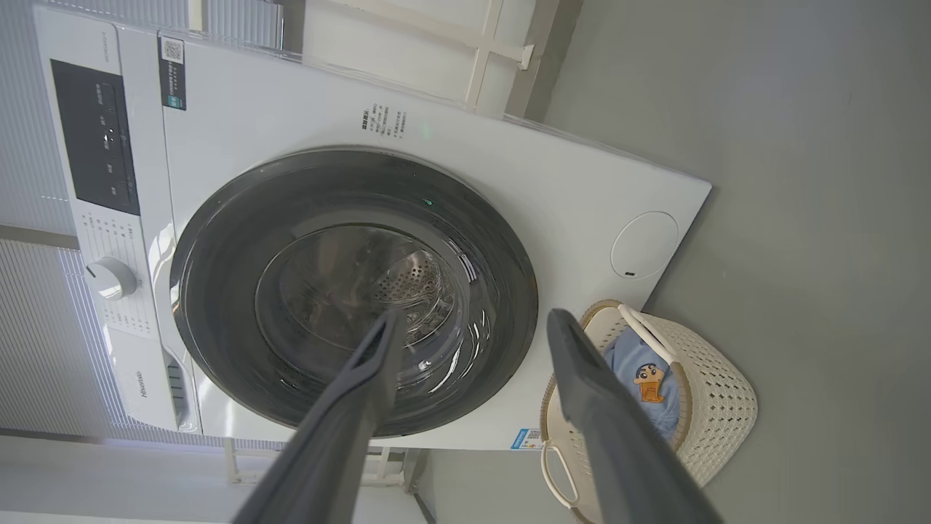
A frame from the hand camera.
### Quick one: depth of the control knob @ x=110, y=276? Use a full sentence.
Looking through the camera, the control knob @ x=110, y=276 is about 41.9 centimeters away.

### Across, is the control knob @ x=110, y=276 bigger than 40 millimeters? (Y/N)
Y.

